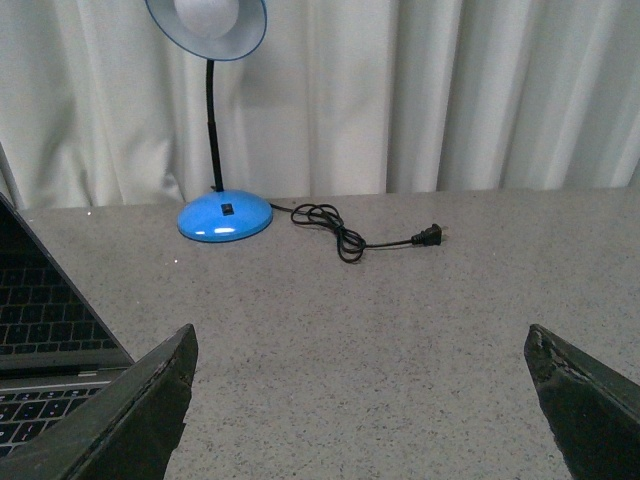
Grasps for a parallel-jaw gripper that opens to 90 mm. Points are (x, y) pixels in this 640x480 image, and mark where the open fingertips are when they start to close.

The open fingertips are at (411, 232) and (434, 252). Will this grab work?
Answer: Yes

